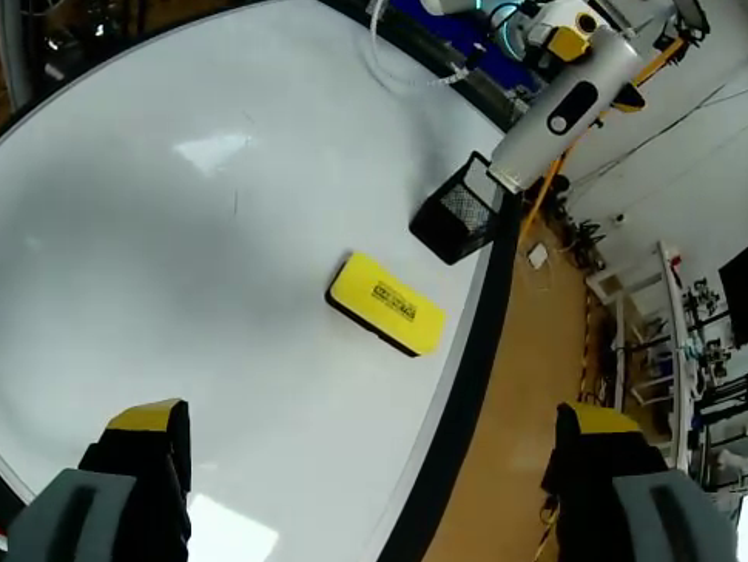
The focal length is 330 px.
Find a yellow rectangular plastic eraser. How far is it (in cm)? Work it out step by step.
Pixel: (367, 294)
Opposite edges: (339, 273), (438, 339)
Size in pixels = √((438 − 339)² + (339 − 273)²) = 119 px
Actual size ≈ 11.1 cm
Distance from the camera = focal length × actual size / size in pixels = 330 × 11.1 / 119 = 30.8 cm
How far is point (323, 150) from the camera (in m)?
0.36
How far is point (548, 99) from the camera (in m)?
0.22
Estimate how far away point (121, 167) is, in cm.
23.6
